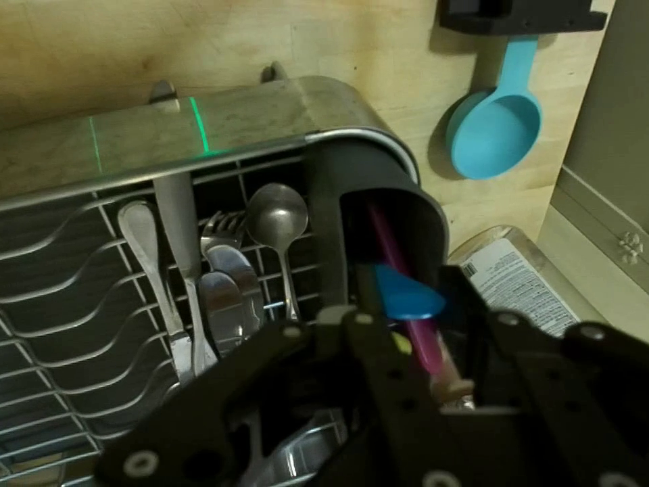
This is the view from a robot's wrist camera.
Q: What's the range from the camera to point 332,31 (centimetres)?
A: About 31.8 cm
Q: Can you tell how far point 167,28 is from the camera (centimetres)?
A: About 28.9 cm
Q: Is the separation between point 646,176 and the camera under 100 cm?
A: Yes
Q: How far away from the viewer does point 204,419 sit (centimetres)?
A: About 9.0 cm
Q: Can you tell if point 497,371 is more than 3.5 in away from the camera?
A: Yes
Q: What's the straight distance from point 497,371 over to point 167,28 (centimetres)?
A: About 26.9 cm
